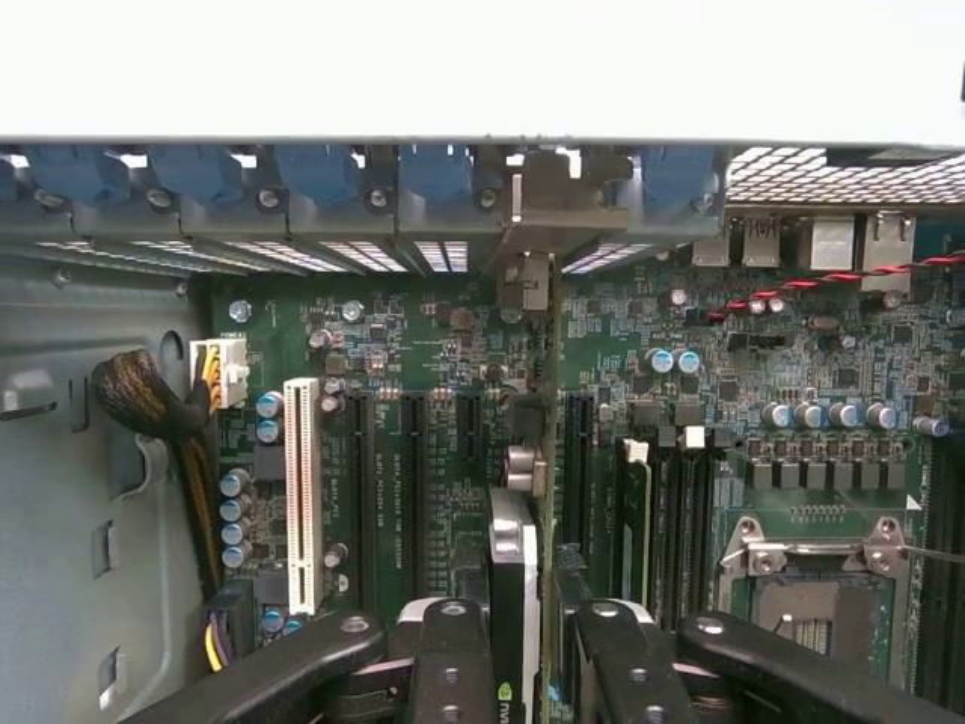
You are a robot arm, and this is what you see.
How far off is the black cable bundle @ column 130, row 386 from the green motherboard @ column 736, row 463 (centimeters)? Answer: About 20.6 cm
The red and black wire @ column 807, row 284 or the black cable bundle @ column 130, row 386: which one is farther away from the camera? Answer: The red and black wire
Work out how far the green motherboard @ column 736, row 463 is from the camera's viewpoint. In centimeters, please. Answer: About 22.7 cm
